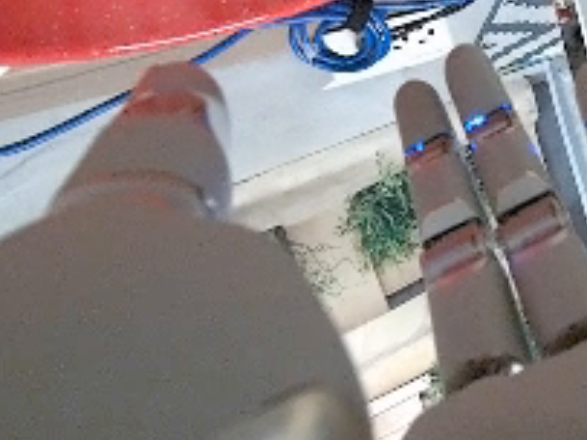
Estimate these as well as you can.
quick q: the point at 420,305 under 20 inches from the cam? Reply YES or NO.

NO

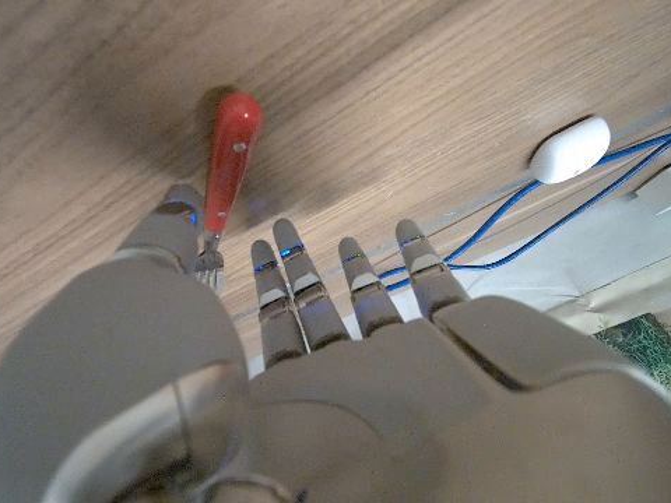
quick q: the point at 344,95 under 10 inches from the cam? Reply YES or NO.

YES

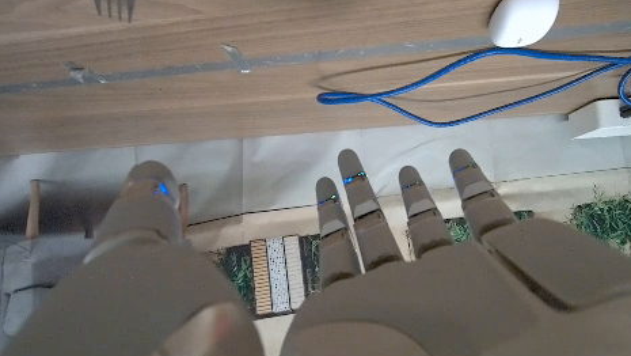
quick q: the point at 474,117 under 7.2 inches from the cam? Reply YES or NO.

NO

